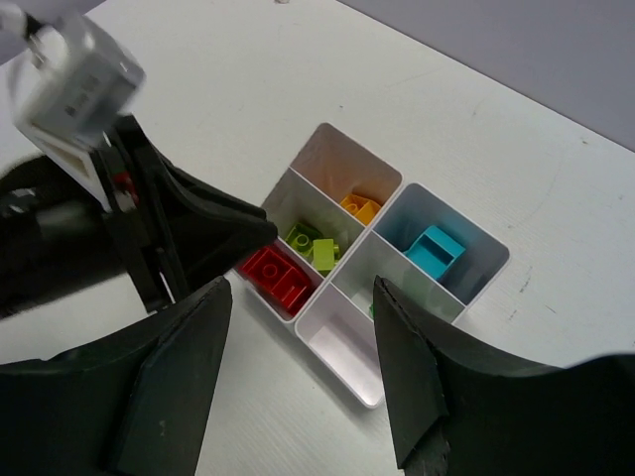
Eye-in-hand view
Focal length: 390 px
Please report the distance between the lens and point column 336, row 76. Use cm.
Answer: Approx. 55.3 cm
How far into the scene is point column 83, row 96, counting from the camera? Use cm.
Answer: Approx. 15.2 cm
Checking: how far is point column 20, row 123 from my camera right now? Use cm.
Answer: Approx. 14.7 cm
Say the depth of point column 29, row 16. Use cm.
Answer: Approx. 16.0 cm
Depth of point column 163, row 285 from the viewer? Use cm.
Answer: Approx. 22.7 cm
